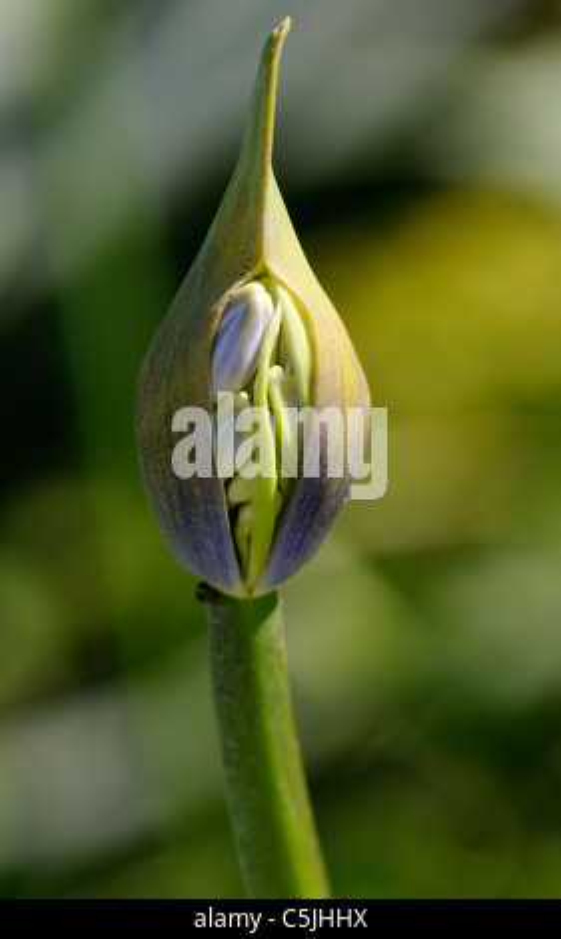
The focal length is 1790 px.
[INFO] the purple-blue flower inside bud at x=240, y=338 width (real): 0.6 centimeters
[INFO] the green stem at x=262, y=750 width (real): 1.0 centimeters
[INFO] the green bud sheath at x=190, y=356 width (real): 2.8 centimeters
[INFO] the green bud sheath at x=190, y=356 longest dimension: 7.3 centimeters
